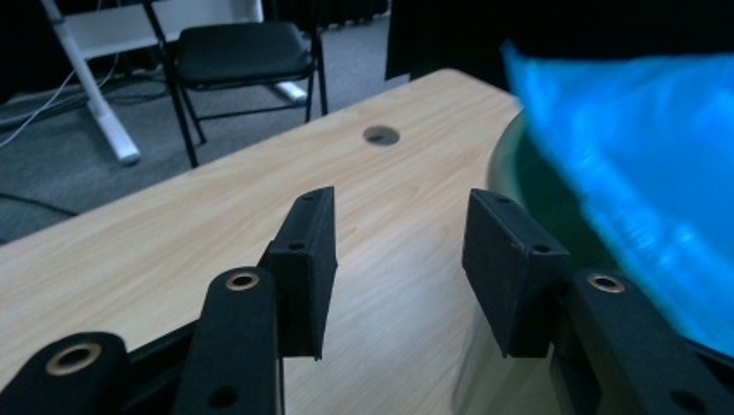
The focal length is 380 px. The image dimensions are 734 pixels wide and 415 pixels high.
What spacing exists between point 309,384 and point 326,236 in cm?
22.1

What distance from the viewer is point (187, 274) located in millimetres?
334

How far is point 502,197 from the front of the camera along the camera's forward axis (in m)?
0.098

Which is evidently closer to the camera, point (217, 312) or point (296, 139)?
point (217, 312)

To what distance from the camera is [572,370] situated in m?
0.068

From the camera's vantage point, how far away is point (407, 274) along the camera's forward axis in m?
0.347

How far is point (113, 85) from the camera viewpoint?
1749mm

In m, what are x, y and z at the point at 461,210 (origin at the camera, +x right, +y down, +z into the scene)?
(0.103, 0.002, 0.413)

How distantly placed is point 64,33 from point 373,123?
1.418 m

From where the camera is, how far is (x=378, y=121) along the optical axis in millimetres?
533

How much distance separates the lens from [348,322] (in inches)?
12.17

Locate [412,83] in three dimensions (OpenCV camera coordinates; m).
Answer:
(0.076, -0.206, 0.623)

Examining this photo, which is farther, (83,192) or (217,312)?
(83,192)

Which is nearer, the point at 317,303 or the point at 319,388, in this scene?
the point at 317,303

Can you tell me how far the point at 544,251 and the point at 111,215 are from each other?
0.425 metres

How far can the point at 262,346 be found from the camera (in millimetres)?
56

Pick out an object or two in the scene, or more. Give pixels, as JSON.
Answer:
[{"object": "bag", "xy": [643, 156]}]

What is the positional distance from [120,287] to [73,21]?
1.580 meters
